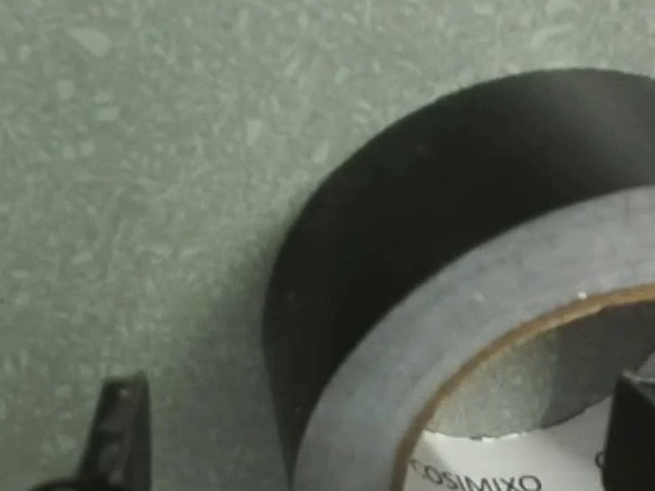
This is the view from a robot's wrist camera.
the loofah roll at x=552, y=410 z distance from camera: No loofah roll visible
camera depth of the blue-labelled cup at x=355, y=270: Not found
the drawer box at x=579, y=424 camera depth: Not in view
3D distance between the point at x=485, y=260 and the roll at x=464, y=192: 0.7 inches
